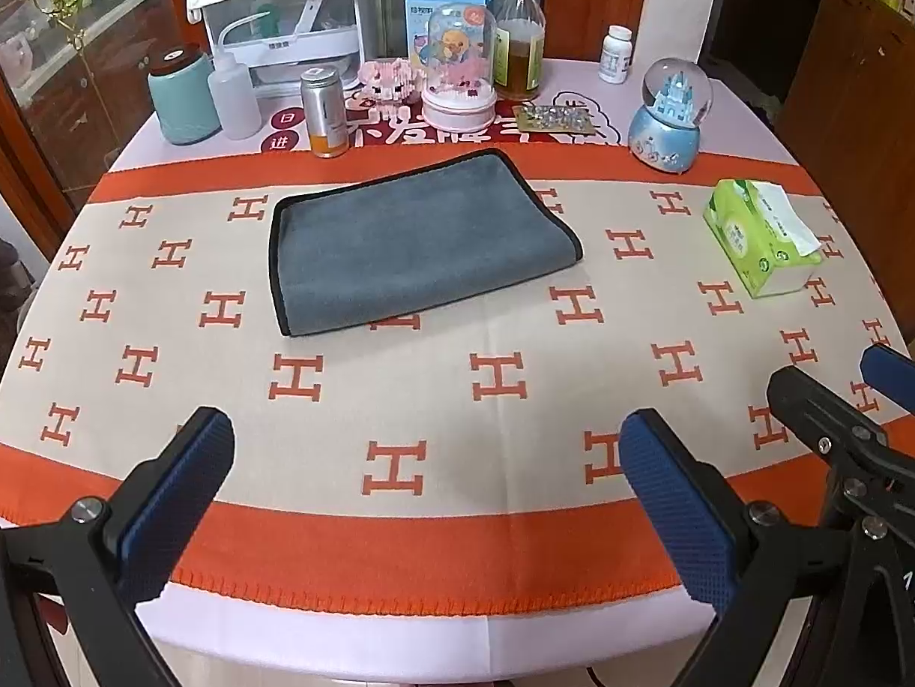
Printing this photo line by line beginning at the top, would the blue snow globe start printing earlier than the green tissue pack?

yes

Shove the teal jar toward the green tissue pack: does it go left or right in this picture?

right

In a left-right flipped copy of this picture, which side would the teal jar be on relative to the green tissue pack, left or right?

right

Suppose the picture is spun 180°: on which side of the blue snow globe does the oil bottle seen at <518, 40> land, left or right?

right

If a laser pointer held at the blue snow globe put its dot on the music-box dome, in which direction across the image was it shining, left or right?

left

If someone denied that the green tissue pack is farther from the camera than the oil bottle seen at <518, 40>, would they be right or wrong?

right

